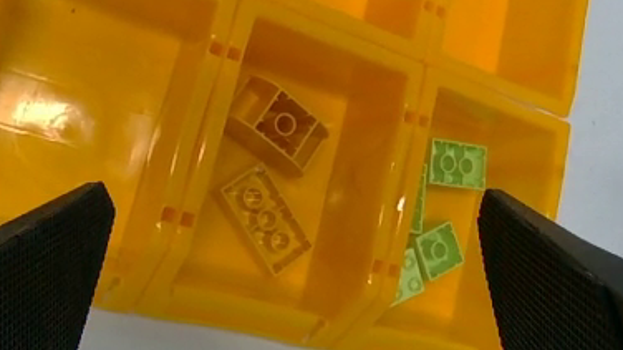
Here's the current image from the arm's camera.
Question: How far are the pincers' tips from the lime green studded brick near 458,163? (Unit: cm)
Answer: About 32.9 centimetres straight-line.

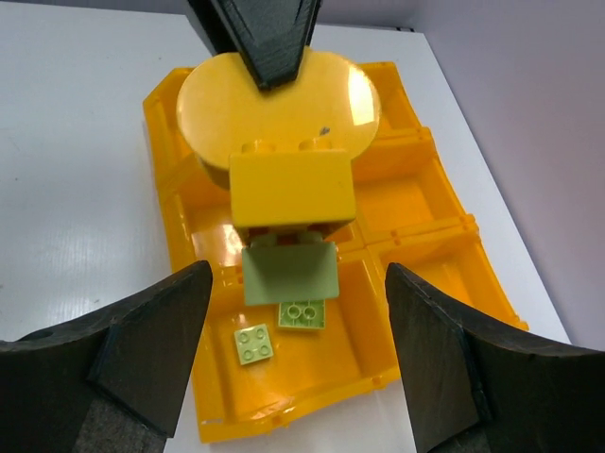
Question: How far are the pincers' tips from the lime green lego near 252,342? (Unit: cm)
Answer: About 22.6 centimetres straight-line.

